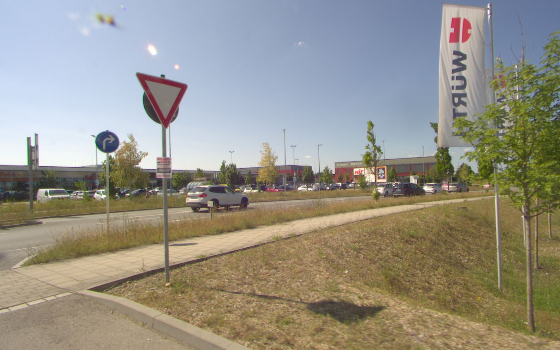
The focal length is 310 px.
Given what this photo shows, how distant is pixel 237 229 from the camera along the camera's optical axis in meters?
10.3

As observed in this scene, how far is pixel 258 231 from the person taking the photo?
9695 mm

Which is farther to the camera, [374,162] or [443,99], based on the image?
[374,162]

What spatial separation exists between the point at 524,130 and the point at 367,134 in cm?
1591

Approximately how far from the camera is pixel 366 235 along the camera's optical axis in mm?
8691

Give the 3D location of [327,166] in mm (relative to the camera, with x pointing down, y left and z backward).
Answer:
(-1565, -8815, -58503)

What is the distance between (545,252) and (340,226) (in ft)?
33.7

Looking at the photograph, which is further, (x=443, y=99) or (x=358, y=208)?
(x=358, y=208)

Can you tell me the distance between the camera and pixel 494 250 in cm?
1252

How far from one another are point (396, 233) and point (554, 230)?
17183mm

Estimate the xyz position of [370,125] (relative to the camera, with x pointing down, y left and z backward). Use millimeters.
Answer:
(-3243, -6199, -21732)

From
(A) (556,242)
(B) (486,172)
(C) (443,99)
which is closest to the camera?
(C) (443,99)

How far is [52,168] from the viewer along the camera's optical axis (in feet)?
205

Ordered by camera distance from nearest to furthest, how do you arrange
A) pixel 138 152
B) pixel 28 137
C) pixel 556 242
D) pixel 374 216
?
pixel 374 216 < pixel 556 242 < pixel 28 137 < pixel 138 152

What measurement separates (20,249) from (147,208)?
14.9 metres

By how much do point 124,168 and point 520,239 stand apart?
29.6 m

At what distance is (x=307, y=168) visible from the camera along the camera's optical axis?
54987 mm

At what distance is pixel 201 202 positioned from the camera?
17853mm

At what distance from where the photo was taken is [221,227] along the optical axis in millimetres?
9922

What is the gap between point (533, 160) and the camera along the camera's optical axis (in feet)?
18.7

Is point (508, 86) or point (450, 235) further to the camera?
point (450, 235)

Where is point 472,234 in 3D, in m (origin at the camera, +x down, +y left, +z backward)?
(2.34, -7.82, -12.87)

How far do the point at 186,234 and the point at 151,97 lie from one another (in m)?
5.28
